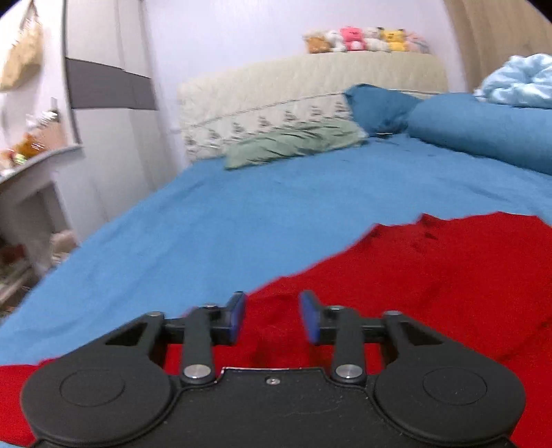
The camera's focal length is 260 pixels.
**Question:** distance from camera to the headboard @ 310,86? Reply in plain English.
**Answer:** The distance from the camera to the headboard @ 310,86 is 1312 millimeters.

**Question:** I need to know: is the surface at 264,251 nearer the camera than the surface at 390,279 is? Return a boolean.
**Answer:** False

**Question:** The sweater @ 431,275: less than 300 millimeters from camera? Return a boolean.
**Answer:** True

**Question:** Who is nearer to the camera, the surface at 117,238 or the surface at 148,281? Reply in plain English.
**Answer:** Weighing the surface at 117,238 against the surface at 148,281 for camera distance, the nearer is the surface at 148,281.

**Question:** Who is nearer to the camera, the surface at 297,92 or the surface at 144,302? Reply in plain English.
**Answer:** Comparing the surface at 297,92 and the surface at 144,302, the smaller distance from the camera belongs to the surface at 144,302.

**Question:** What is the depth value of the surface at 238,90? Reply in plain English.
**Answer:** The surface at 238,90 appears at a camera distance of 1336 millimeters.

